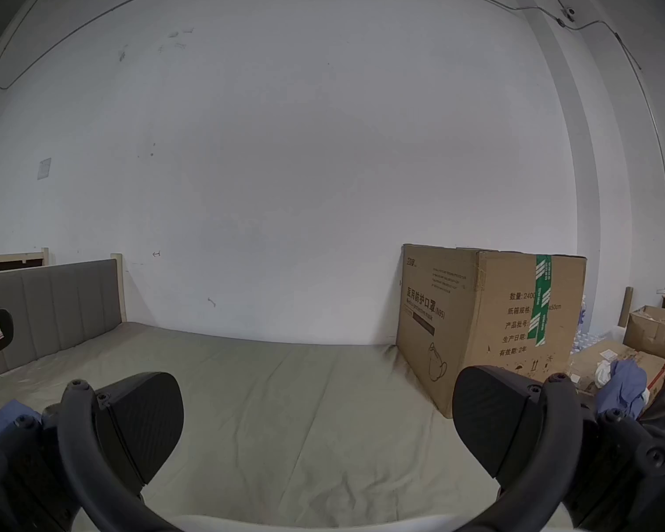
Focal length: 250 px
Is the spot at pixel (515, 249) in excess of 800 mm from the lens?
yes
Report the point-to-point distance between the spot at pixel (515, 249) and the spot at pixel (267, 453). Measure in mm.
1503 mm
how far the spot at pixel (445, 92) from the spot at pixel (193, 188)
Measure in mm.
1458 mm
Is the spot at pixel (267, 453) more in the foreground than the spot at pixel (445, 92)?
yes
Range to the spot at pixel (218, 342)? Measure in mm.
1061 mm
The spot at pixel (476, 217) is how far from the camera? Measure in mm.
1170 mm
